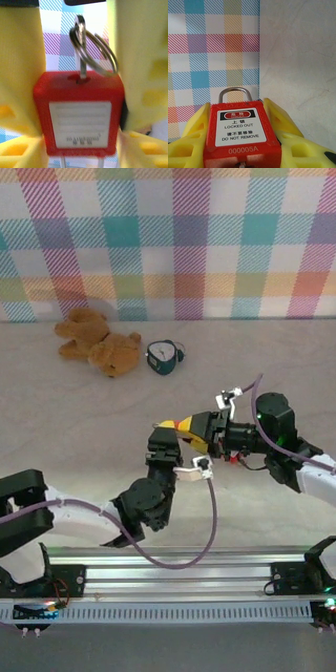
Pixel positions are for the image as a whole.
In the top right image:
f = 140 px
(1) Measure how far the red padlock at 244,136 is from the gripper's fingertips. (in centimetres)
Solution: 2.0 cm
